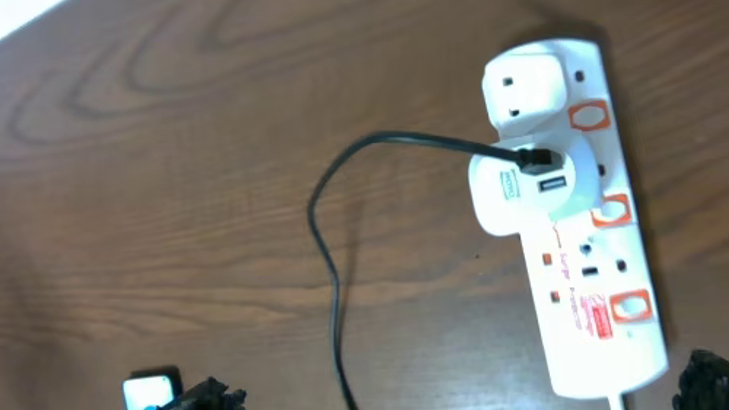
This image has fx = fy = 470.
Query: Is the white adapter at (x=566, y=207) left or right of the gripper, and by how much? Use cm. Tell me briefly.
Result: 6.5 cm to the right.
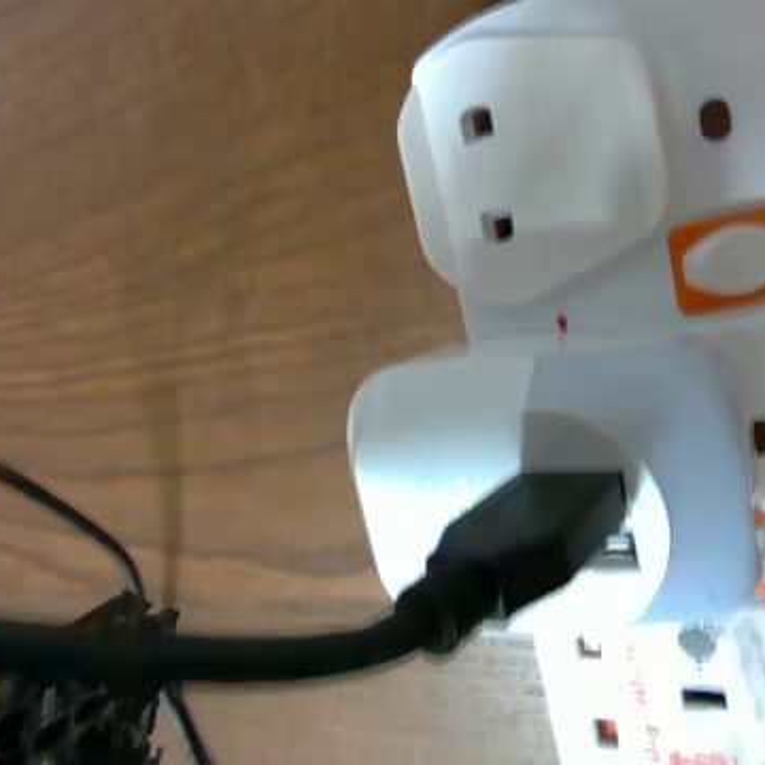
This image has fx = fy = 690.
Query: Is the white plug at (x=528, y=124) left or right of the gripper, and by how much? Use cm. Tell me briefly.
Result: 0.9 cm to the right.
